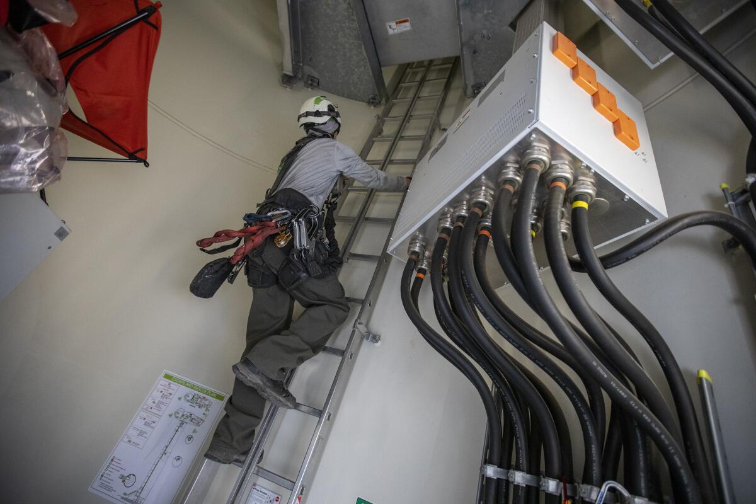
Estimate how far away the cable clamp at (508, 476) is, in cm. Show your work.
Edges: (481, 469), (540, 483)
Actual size ≈ 14.8 cm
Apparent size = √((540 - 481)² + (483 - 469)²) = 61 px
Focal length ≈ 350 px
Depth = focal length · actual size / apparent size = 350 · 14.8 / 61 = 84.9 cm
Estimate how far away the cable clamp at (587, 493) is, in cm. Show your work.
Edges: (576, 489), (599, 489)
Actual size ≈ 4.8 cm
Apparent size = 599 - 576 = 23 px
Depth = focal length · actual size / apparent size = 350 · 4.8 / 23 = 73.0 cm
